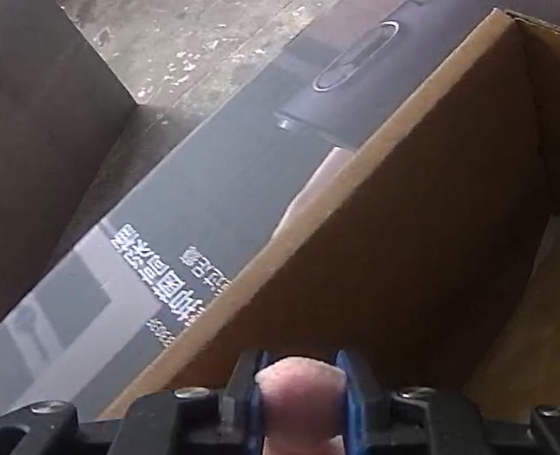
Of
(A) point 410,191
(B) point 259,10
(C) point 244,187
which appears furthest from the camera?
(B) point 259,10

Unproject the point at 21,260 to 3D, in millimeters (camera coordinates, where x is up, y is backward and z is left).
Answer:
(-65, -1179, 494)

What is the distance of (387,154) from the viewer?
223 mm

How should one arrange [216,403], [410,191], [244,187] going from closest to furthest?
[216,403] < [410,191] < [244,187]

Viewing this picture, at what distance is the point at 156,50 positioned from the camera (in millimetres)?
1463

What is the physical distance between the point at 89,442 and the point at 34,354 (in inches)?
14.78

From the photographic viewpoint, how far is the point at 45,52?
1.139 m

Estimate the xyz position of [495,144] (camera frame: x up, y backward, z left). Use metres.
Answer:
(0.033, -0.251, -0.086)

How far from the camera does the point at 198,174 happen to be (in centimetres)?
45.1

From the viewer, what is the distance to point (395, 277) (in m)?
0.248

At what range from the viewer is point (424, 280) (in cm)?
25.8

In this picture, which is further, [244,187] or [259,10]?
[259,10]

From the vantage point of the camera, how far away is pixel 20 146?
1131 millimetres

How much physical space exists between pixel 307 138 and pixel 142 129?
95.4cm

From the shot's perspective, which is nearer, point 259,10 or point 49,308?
point 49,308

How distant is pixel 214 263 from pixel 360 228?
187 mm

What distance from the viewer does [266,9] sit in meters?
1.374

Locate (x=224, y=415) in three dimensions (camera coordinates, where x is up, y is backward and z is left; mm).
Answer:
(-28, -94, 8)

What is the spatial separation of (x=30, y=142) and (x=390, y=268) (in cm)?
104.9

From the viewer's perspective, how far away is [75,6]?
1772mm

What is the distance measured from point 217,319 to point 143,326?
7.72 inches

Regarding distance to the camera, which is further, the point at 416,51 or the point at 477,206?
the point at 416,51

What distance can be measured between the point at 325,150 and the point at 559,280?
194mm
